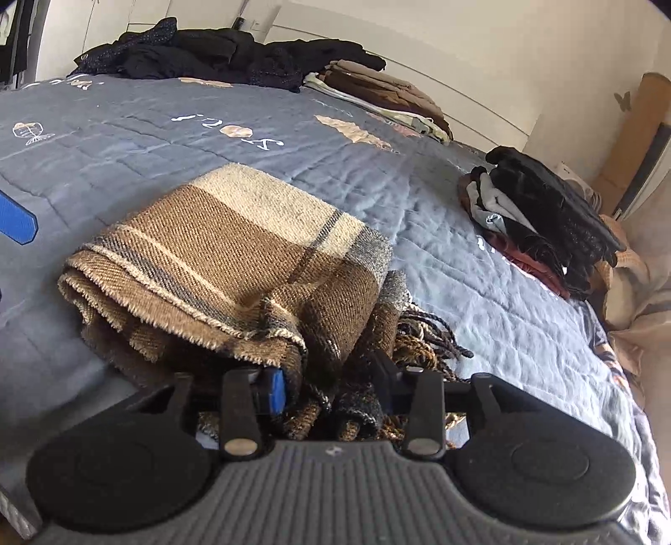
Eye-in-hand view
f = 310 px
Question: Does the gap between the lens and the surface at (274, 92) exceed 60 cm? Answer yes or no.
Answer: Yes

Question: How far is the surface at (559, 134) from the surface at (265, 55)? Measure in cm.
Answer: 173 cm

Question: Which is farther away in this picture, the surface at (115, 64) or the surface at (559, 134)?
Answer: The surface at (559, 134)

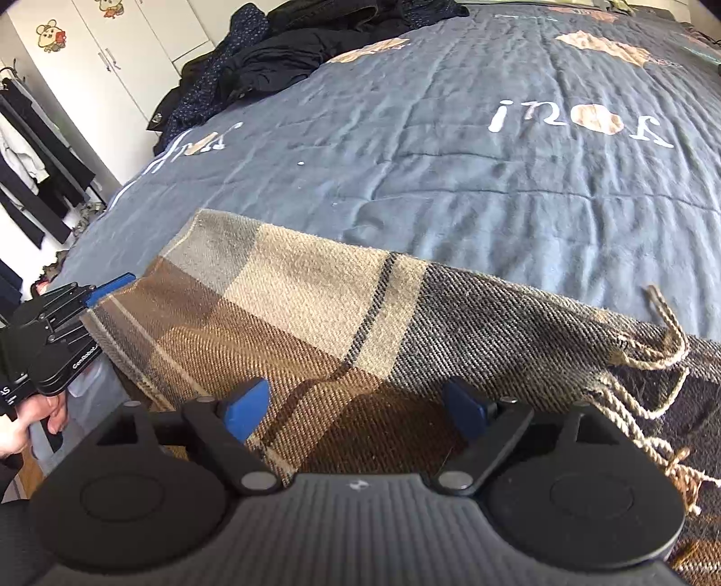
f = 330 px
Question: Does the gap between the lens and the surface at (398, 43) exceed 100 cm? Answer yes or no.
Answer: No

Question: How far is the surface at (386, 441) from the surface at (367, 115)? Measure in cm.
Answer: 34 cm

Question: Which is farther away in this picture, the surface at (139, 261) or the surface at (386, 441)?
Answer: The surface at (139, 261)

